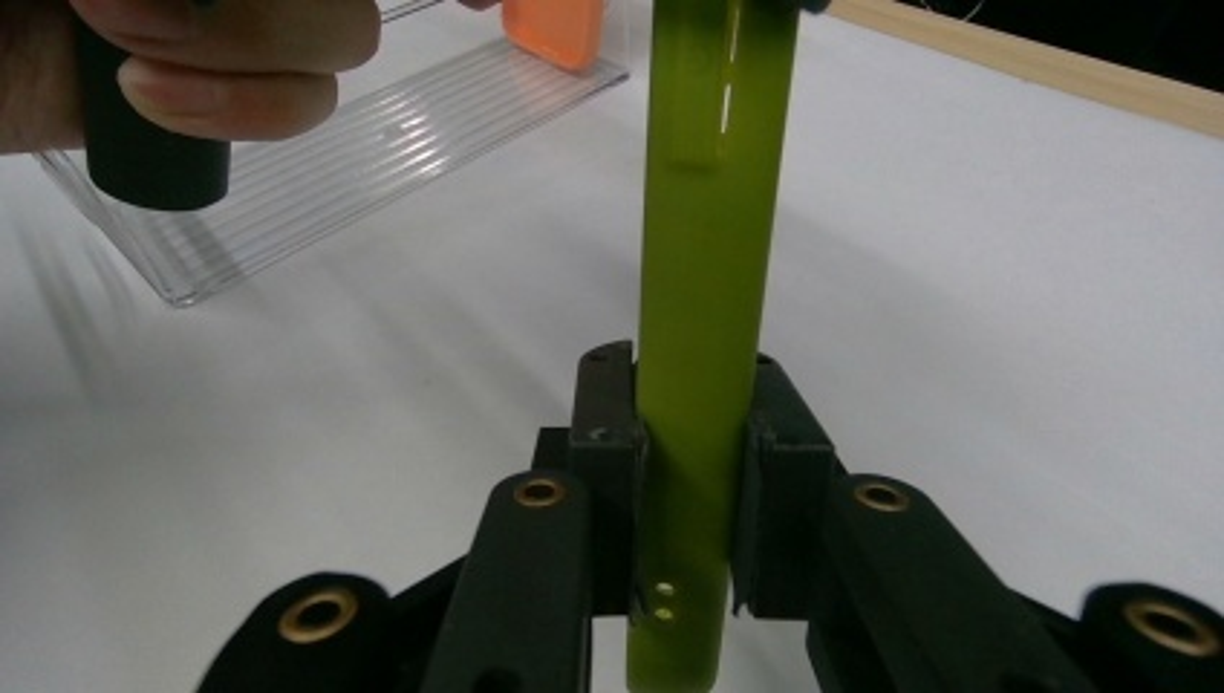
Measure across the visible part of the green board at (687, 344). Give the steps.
True size ≈ 1.4 cm
Endpoints: (639, 342), (755, 348)
Size in the image = √((755 − 639)² + (348 − 342)²) = 116 px
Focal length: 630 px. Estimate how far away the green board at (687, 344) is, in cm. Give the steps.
Depth = focal length × true size / size in the image = 630 × 1.4 / 116 = 7.6 cm
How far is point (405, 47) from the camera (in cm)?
38.2
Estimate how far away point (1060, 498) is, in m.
0.175
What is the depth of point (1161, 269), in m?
0.228
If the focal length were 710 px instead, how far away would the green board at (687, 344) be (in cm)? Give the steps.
Depth = focal length × true size / size in the image = 710 × 1.4 / 116 = 8.6 cm
